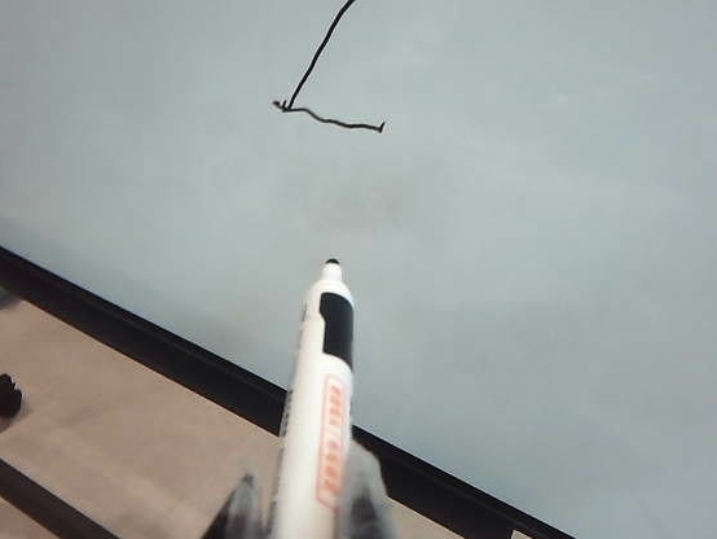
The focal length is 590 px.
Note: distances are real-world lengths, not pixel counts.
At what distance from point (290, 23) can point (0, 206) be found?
0.361 metres

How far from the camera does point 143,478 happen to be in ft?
2.111

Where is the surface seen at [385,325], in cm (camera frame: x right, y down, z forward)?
(1.6, 3.5, 36.4)

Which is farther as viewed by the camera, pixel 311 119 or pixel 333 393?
pixel 311 119

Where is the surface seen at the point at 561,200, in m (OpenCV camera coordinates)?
(0.097, -0.033, 0.282)

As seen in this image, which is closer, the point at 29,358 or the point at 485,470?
the point at 485,470

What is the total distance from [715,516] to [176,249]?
0.371 meters

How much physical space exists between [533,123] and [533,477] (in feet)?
0.676

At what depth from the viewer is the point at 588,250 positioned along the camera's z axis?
11.20 inches

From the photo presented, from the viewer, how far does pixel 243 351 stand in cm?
44.1

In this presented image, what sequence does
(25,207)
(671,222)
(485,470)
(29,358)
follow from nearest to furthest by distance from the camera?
(671,222)
(485,470)
(25,207)
(29,358)

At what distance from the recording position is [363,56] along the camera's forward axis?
0.304 metres

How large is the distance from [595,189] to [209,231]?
255 mm

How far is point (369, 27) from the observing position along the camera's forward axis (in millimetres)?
296

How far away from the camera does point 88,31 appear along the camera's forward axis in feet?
1.285

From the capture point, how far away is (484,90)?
0.280m

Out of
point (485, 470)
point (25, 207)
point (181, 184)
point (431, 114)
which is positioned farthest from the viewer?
point (25, 207)

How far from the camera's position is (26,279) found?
0.523 meters

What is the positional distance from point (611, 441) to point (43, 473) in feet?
2.407

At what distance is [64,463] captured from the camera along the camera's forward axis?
0.743m

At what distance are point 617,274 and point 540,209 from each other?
47 mm

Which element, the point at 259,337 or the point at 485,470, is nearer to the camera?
the point at 485,470

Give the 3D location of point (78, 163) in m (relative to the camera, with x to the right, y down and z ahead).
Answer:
(-0.215, -0.081, 0.451)
